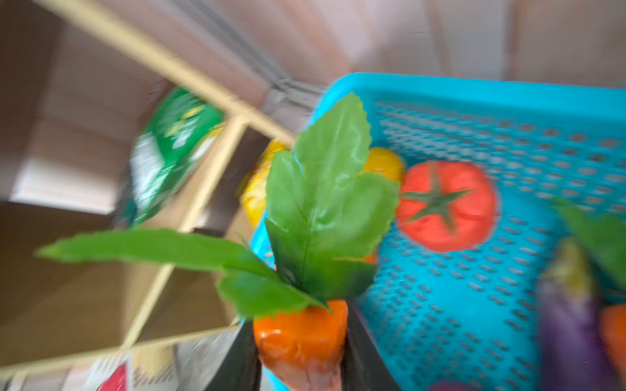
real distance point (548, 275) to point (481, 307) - 0.052 m
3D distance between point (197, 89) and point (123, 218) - 0.307 m
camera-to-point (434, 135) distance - 0.194 m
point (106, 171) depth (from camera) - 0.452 m
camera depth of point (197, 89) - 0.179 m
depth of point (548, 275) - 0.164 m
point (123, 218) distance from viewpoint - 0.368 m
